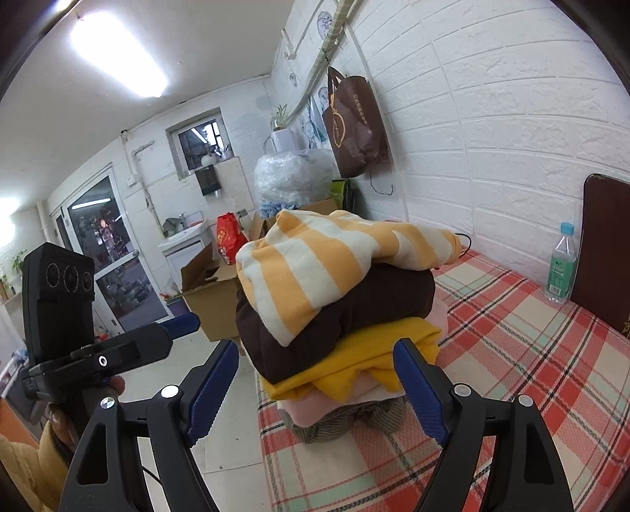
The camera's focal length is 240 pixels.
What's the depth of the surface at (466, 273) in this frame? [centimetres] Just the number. 49.1
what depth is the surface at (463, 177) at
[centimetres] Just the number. 53.1
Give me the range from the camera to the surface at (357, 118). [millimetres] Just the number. 728
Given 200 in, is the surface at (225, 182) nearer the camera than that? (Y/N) Y
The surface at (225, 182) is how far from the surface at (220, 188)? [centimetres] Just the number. 7.6
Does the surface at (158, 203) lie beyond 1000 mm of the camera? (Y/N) Y
